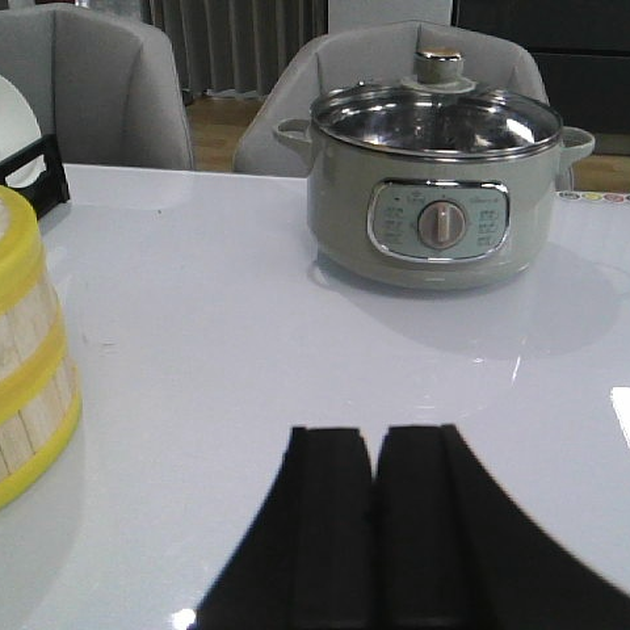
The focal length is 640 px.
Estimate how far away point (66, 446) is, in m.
0.427
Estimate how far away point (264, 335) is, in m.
0.544
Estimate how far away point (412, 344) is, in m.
0.539
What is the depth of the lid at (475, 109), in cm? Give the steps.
Actual size ≈ 22.1 cm
Endpoints: (339, 90), (561, 122)
Size in pixels = √((561 − 339)² + (122 − 90)²) = 224 px
Distance from the camera = focal length × actual size ÷ size in pixels = 640 × 22.1 ÷ 224 = 63.1 cm
